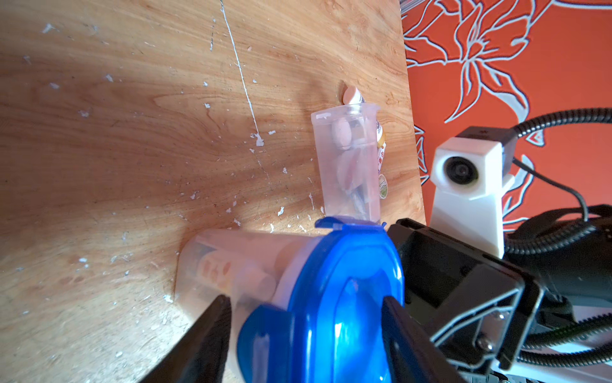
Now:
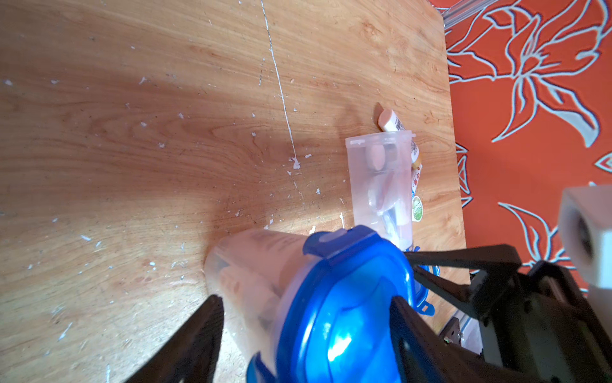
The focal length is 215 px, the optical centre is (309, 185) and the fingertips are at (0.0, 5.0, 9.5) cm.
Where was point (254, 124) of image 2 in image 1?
[207, 94]
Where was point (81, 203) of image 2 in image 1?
out of view
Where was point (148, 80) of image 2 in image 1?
[57, 29]
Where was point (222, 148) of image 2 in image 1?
[169, 120]
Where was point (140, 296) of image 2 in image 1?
[68, 301]
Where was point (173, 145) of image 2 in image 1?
[101, 114]
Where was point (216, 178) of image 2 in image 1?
[164, 155]
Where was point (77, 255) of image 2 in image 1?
out of view
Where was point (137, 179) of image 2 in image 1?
[50, 156]
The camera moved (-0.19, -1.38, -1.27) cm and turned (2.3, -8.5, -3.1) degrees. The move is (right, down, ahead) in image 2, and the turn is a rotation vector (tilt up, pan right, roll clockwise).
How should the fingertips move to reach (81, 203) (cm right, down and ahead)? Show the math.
Same point in image 1: out of view, so can't triangulate
Depth ≈ 13.9 cm
Right of the camera = (x - centre x) · depth / focal length = (81 - 309) · 13.9 / 215 = -14.7 cm
Down from the camera = (y - centre y) · depth / focal length = (203 - 185) · 13.9 / 215 = 1.2 cm
Offset = (right, down, depth) - fingertips = (-14.7, 1.2, 13.9) - (0.0, 5.0, 9.5) = (-14.7, -3.8, 4.4) cm
Would closing now pinch that exact spot? no
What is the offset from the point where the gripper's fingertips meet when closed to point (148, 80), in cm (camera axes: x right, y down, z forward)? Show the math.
Same point in image 1: (57, 29)
Lens distortion: small
With the camera's turn undone = (57, 29) rotated by (-2.3, 8.5, 3.1) degrees = (134, 51)
Parallax in y = 51 - 80 = -29 px
Pixels from centre = 51 - 185 = -134 px
Depth = (focal length · move down - pixels from centre · move ahead) / parallax = (215 · (-1.38) - (-134) · (-1.27)) / (-29) = (-296.7 - 170.18) / (-29) = -466.88 / (-29) = 16.1 cm
Right of the camera ≈ -12.1 cm
Down from the camera ≈ -7.4 cm
Offset = (right, down, depth) - fingertips = (-12.1, -7.4, 16.1) - (0.0, 5.0, 9.5) = (-12.1, -12.4, 6.6) cm
Would closing now pinch that exact spot? no
